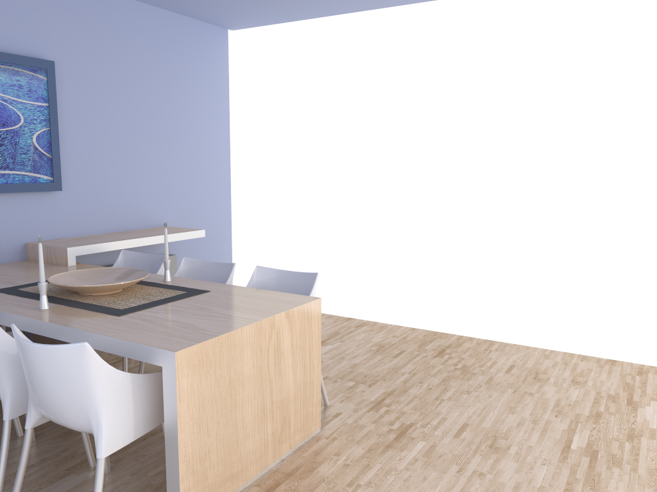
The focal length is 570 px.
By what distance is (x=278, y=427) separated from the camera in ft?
8.67

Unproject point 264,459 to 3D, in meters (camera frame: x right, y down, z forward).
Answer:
(-0.29, 0.96, 2.57)

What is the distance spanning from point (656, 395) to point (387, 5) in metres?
3.49

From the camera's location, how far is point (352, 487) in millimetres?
2472

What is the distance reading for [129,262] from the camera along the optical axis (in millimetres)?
3974

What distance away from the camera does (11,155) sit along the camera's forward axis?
3.75 meters

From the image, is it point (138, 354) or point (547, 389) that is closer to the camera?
point (138, 354)

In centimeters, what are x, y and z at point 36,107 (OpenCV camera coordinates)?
(-199, -94, 388)

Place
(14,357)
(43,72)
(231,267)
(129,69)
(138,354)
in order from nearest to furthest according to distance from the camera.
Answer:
(138,354)
(14,357)
(231,267)
(43,72)
(129,69)

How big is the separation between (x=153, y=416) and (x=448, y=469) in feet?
4.44

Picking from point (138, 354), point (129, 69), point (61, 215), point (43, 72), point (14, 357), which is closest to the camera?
point (138, 354)

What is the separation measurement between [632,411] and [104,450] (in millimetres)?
2830

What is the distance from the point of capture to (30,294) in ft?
9.56

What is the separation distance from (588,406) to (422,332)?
1646 millimetres

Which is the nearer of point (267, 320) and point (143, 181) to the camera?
point (267, 320)

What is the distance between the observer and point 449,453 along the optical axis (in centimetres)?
277

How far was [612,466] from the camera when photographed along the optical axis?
265 centimetres

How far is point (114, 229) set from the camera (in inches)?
181

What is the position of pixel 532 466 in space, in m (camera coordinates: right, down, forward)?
(0.95, 1.03, 2.66)

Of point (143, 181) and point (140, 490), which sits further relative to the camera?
point (143, 181)

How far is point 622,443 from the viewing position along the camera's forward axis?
2.88 m

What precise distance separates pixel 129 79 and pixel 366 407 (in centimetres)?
321

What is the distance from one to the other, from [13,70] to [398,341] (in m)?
3.34
